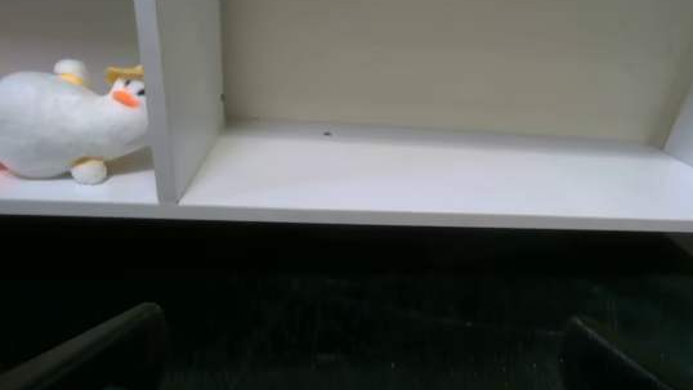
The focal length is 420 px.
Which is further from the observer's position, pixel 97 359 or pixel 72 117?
pixel 72 117

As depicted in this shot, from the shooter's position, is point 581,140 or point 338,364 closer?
point 338,364

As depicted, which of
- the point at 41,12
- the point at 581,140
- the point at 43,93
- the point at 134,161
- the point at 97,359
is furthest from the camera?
the point at 581,140

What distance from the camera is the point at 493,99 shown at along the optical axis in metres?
0.488

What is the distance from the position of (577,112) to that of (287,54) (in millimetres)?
353

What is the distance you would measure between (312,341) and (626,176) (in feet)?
1.150

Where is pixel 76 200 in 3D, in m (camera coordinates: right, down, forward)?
(-0.187, 0.003, 0.302)

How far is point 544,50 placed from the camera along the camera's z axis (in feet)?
1.511

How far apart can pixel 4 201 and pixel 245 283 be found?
181mm

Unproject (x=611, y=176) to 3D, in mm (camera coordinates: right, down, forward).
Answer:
(269, -18, 411)

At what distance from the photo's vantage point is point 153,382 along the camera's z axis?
0.310 feet

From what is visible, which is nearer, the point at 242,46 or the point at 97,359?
the point at 97,359

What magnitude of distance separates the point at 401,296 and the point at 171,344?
0.613 ft

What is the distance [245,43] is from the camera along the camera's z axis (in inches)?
17.58

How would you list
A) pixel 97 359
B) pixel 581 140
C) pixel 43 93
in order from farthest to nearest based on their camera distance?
pixel 581 140, pixel 43 93, pixel 97 359

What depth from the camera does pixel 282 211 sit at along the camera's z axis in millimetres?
311

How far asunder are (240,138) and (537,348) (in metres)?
0.330

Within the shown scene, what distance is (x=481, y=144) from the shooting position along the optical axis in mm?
465

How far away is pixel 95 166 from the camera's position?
1.046 ft

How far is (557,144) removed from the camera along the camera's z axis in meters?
0.485

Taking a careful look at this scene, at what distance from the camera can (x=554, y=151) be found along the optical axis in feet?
1.531

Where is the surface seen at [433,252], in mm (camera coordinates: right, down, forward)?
(91, 60, 436)

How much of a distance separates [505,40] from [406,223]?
0.267 metres
